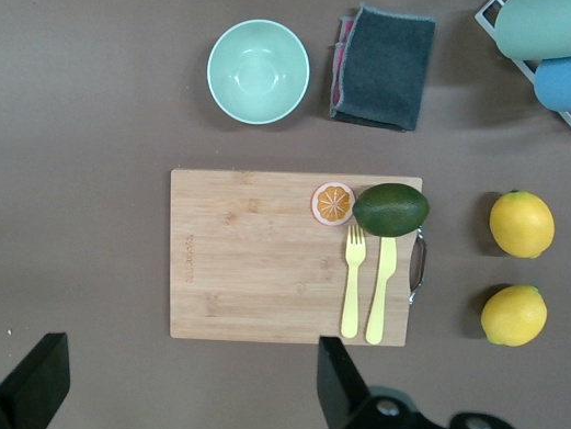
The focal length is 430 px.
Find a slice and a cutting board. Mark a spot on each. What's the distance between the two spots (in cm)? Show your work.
Slice: pixel (333, 200), depth ≈ 55.1 cm
Cutting board: pixel (258, 272), depth ≈ 57.4 cm
Difference across the image ≈ 13.8 cm
Depth difference = 57.4 − 55.1 = 2.3 cm
Distance = √(difference across the image² + depth difference²) = √(13.8² + 2.3²) = 14.0 cm
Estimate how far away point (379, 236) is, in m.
0.519
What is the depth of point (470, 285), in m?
0.581
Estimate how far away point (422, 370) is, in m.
0.602
